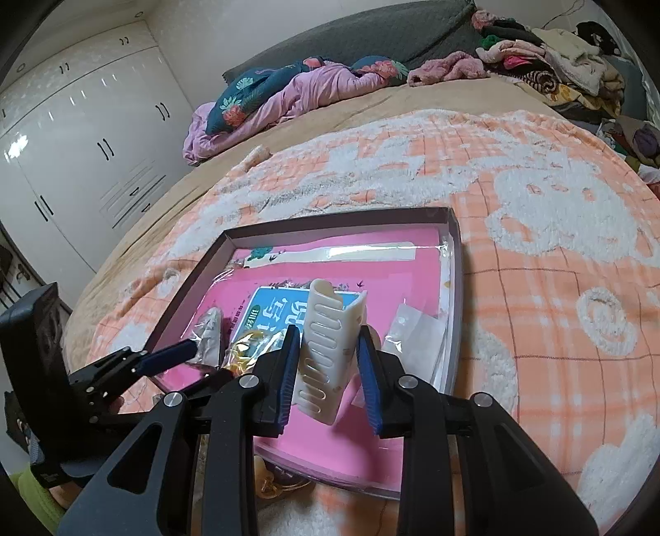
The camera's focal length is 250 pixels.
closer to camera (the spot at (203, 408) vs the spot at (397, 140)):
The spot at (203, 408)
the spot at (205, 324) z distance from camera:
232 mm
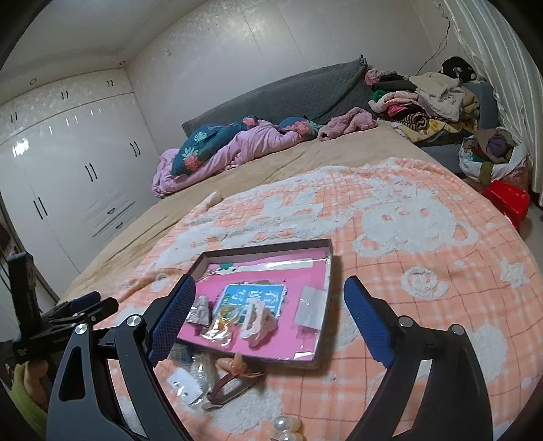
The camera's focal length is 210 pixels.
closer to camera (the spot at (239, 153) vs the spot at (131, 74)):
The spot at (239, 153)
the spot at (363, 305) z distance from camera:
91 mm
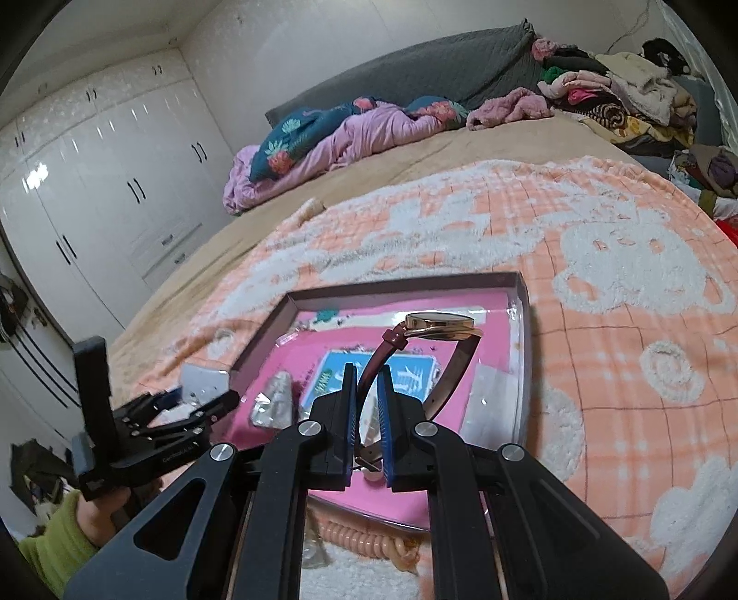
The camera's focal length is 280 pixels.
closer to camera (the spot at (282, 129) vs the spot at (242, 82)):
The spot at (282, 129)
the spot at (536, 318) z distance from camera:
235 mm
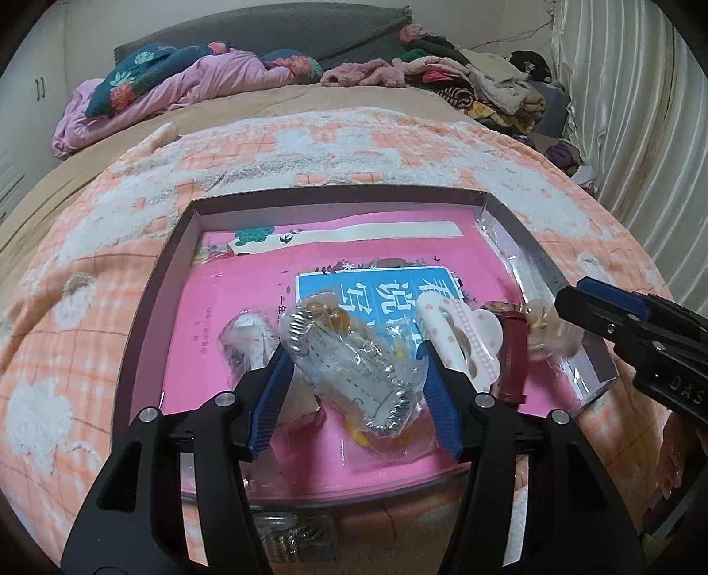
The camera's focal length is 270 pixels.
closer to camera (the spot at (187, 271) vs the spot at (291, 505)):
The spot at (291, 505)
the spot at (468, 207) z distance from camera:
265 mm
